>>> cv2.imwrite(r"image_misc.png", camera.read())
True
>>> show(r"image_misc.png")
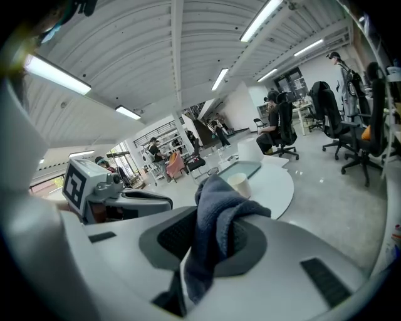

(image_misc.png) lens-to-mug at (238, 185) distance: 0.3m
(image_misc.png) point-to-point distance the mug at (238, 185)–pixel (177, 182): 2.7m
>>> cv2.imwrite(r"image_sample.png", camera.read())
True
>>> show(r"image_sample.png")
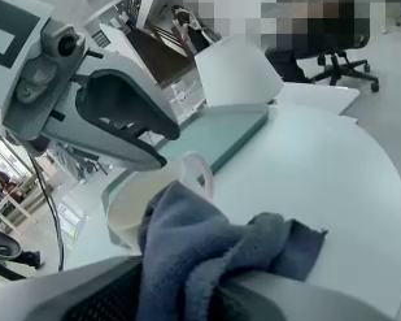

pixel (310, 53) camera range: 1.2m
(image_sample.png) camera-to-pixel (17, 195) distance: 3.0m
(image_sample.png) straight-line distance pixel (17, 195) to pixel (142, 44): 4.9m
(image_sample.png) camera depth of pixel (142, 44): 4.7m
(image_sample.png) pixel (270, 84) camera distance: 0.4m
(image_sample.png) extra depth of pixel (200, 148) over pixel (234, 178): 0.1m
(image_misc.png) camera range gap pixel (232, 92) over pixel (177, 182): 1.5m
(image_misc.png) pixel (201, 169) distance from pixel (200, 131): 3.3m
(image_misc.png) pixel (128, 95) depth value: 1.8m
